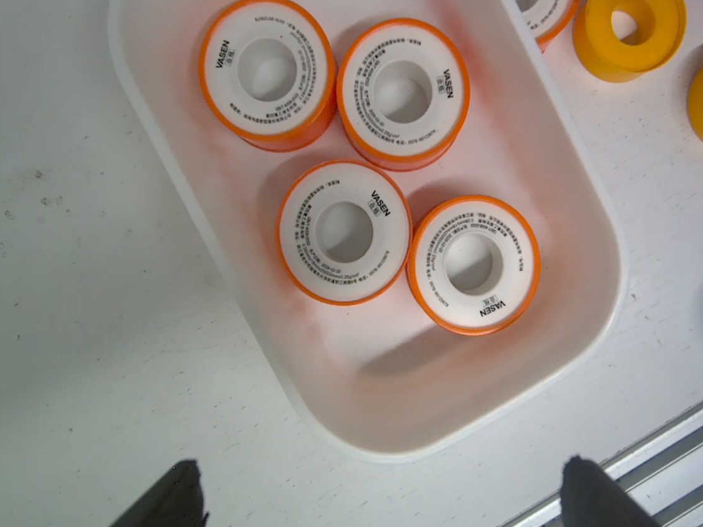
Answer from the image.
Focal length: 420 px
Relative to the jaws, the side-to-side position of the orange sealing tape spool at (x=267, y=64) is 7.2 cm to the left.
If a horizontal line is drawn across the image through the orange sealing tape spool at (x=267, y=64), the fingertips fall below it.
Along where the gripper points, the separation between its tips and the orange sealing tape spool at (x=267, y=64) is 18.6 cm.
